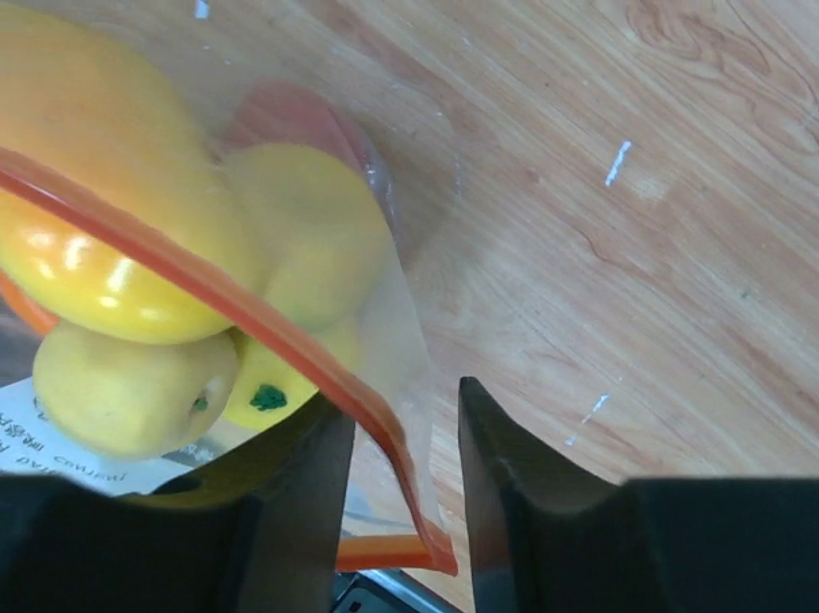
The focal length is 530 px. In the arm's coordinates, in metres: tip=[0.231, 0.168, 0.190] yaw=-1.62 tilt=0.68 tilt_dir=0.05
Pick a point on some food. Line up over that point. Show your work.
Food: at (130, 398)
Where the gripper would land: (441, 299)
Error right in the picture ≈ -0.087 m
Error up in the picture ≈ -0.007 m
Picture right, in the arm's axes = (cos(yaw), sin(yaw)) = (cos(-1.62), sin(-1.62)) = (-0.049, -0.999)
Picture up, in the arm's axes = (-sin(yaw), cos(yaw)) = (0.999, -0.049)
Move = error right × picture right + error up × picture up = -0.087 × (-0.049, -0.999) + (-0.007) × (0.999, -0.049) = (-0.003, 0.087) m
New position = tip + move = (0.231, 0.168) + (-0.003, 0.087) = (0.228, 0.255) m
Distance to move = √((-0.003)² + 0.087²) = 0.087 m
Lined up before moving (within 0.02 m)? 0.087 ≥ 0.02, so no
